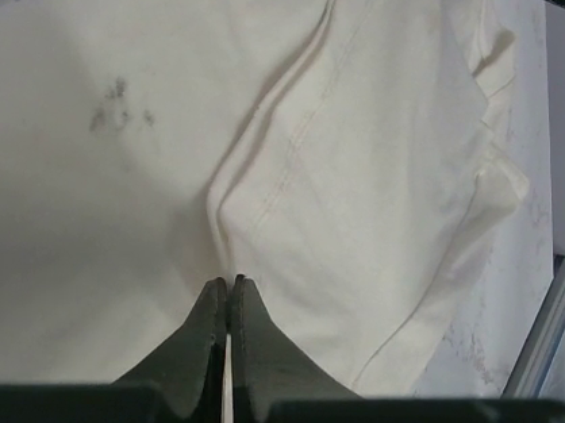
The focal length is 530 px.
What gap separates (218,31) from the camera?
0.16 m

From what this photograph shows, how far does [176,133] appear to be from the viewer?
15.5cm

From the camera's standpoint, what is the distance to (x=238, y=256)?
17.6cm

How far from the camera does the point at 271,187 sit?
0.18 meters

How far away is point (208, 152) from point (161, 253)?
3.5 cm

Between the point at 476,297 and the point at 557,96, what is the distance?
0.820 ft

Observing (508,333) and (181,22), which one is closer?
(181,22)

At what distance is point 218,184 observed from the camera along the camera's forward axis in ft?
0.55

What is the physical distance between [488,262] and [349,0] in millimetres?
267

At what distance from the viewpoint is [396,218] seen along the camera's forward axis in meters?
0.26

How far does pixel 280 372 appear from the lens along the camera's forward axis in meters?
0.08

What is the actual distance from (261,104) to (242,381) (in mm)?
119

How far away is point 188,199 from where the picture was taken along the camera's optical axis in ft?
0.53

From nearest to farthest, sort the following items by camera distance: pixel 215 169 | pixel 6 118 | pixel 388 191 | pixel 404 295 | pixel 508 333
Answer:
pixel 6 118 → pixel 215 169 → pixel 388 191 → pixel 404 295 → pixel 508 333

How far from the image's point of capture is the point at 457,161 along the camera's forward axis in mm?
305

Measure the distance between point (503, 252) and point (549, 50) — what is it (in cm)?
20.5

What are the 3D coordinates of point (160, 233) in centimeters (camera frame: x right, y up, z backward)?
(-3.7, -0.6, -15.6)

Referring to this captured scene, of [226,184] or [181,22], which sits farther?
[226,184]

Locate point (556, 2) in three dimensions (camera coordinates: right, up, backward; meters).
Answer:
(0.094, 0.072, -0.192)

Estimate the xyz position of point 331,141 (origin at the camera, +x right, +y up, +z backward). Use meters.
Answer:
(0.019, 0.027, -0.210)

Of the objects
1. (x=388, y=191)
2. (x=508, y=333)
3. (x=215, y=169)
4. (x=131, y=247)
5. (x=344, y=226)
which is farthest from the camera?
(x=508, y=333)

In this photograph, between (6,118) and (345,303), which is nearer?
(6,118)

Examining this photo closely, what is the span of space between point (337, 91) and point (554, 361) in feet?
1.83
